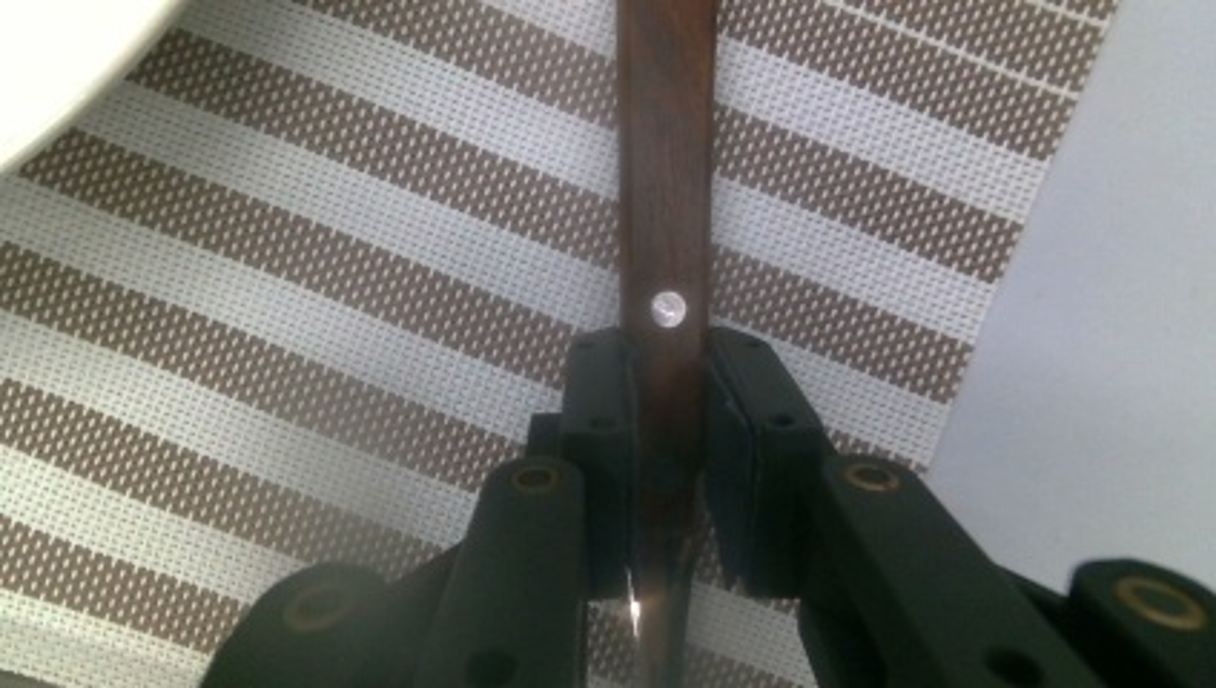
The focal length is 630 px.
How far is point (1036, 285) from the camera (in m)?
0.107
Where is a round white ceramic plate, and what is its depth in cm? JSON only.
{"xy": [73, 41], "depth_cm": 7.3}
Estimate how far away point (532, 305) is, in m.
0.107
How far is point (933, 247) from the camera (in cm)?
10.7
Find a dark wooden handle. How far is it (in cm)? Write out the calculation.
Position in the image: (663, 32)
Endpoints: (632, 342), (706, 342)
Size in pixels = 706 - 632 = 74 px
Real size ≈ 1.0 cm
Distance from the camera = focal length × real size / size in pixels = 630 × 1.0 / 74 = 8.5 cm
